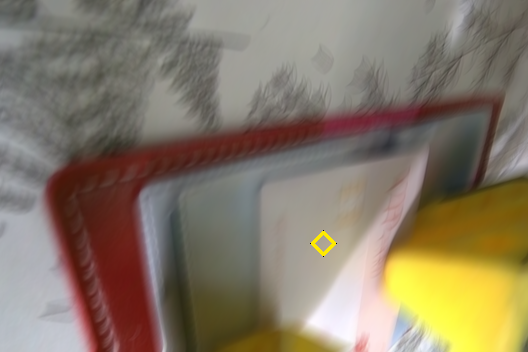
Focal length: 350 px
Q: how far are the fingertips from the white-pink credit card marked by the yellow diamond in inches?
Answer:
1.2 inches from the fingertips.
